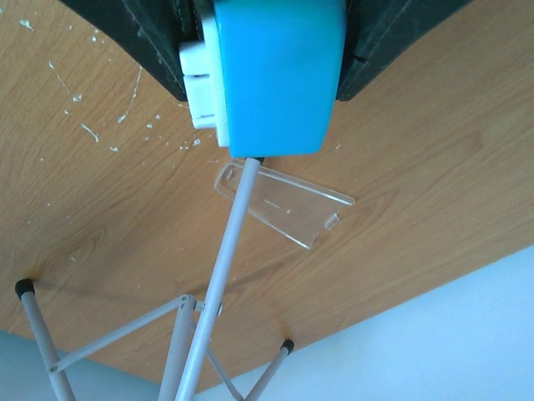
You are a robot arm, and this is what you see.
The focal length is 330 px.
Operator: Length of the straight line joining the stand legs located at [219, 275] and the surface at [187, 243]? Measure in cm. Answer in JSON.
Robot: {"value_cm": 14.0}
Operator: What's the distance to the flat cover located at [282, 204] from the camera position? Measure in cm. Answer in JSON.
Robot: {"value_cm": 35.5}
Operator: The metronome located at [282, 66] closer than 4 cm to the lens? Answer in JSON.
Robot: {"value": false}
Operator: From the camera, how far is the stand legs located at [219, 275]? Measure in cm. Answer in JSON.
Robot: {"value_cm": 26.6}
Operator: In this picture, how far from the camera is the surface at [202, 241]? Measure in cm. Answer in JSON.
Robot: {"value_cm": 39.1}
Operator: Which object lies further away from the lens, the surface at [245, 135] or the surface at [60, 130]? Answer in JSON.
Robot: {"value": "surface at [60, 130]"}
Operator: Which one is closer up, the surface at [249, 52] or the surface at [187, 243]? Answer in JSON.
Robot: {"value": "surface at [249, 52]"}
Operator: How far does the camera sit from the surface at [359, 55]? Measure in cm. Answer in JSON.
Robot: {"value_cm": 6.6}
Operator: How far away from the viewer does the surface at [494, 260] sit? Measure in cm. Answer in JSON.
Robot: {"value_cm": 42.3}
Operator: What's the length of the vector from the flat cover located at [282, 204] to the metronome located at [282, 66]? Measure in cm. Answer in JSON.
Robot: {"value_cm": 28.7}
